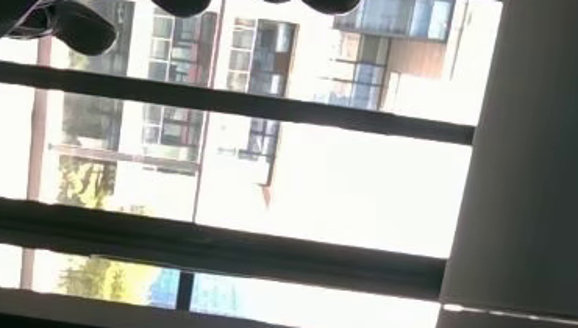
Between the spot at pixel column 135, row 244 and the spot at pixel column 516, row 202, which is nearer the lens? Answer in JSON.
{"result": "spot at pixel column 516, row 202"}
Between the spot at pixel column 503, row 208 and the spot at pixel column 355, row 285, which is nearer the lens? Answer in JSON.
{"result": "spot at pixel column 503, row 208"}
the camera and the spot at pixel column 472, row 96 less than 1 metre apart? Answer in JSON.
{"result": false}
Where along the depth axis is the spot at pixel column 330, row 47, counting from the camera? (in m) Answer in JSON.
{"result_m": 2.51}
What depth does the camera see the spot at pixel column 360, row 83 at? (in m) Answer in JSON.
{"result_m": 2.53}
